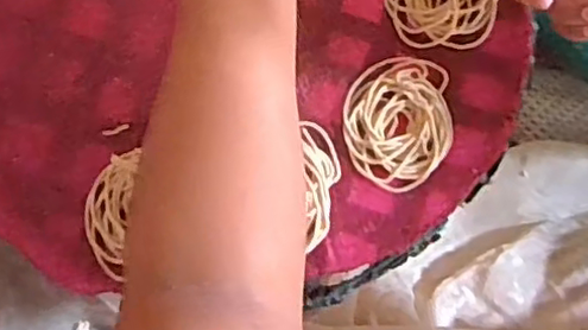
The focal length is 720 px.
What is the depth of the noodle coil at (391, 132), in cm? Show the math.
Opposite edges: (397, 56), (397, 193)
True size ≈ 8.1 cm
Size in the image = 193 - 56 = 137 px
Distance from the camera = focal length × true size / size in the image = 720 × 8.1 / 137 = 42.6 cm
